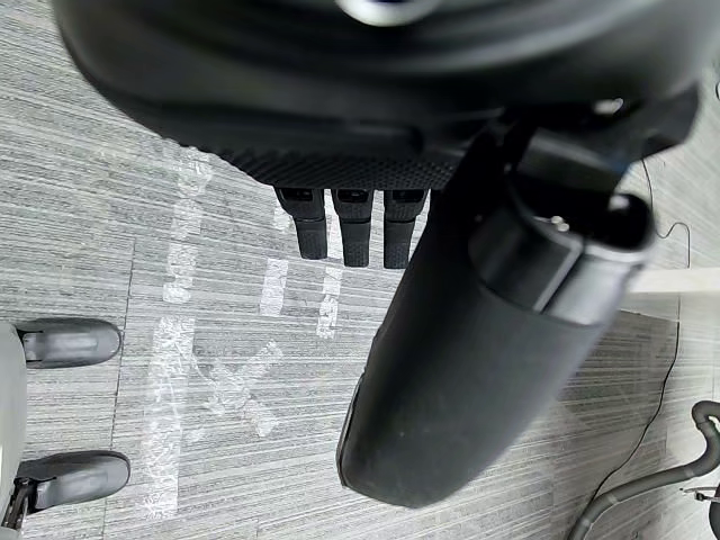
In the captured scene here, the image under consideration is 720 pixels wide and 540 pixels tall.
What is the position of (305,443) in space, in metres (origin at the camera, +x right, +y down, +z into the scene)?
(-0.142, 0.313, 0.666)

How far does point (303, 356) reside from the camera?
0.668 m

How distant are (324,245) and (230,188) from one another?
1.644 ft

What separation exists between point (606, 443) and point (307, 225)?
162.1cm

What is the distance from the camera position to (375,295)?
763 millimetres

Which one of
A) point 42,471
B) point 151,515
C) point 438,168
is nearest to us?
point 438,168

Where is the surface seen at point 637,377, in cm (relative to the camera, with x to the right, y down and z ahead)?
(112.1, 39.7, 145.8)

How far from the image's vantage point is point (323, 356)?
0.691 m

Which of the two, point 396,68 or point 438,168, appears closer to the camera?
point 396,68

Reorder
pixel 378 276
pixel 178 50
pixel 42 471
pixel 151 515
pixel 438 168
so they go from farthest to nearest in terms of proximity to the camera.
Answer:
pixel 378 276 → pixel 151 515 → pixel 42 471 → pixel 438 168 → pixel 178 50

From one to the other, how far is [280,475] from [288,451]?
0.141ft

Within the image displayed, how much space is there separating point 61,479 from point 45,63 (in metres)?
0.568

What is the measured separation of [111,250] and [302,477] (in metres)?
0.520

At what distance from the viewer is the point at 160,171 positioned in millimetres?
528

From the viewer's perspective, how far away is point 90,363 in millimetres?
482

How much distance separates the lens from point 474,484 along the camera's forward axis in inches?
36.38

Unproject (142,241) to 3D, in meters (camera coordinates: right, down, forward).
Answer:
(-0.362, -0.068, 0.519)

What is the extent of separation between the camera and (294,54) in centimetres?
4.0

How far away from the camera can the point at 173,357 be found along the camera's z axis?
0.546 meters

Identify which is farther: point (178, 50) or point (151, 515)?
point (151, 515)

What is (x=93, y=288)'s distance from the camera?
487 millimetres

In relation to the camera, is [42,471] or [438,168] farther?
[42,471]

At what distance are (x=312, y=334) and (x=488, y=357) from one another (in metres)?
0.651
